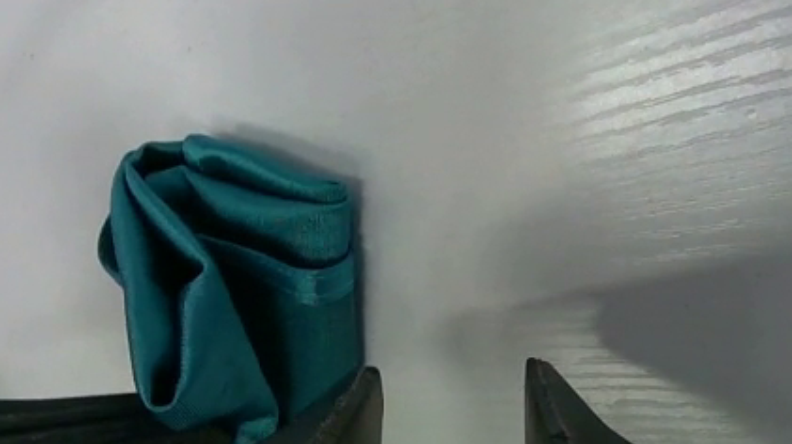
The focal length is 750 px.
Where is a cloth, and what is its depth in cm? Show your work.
Position in the image: (224, 241)
Edges: (124, 299), (357, 284)
Span in the image = sqrt((357 - 124)^2 + (299 - 284)^2) = 233 px
True span: about 5.4 cm
Distance = focal length * true span / span in the image = 750 * 5.4 / 233 = 17.4 cm
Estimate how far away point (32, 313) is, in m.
0.334
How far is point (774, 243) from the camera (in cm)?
12.6
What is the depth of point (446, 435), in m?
0.191
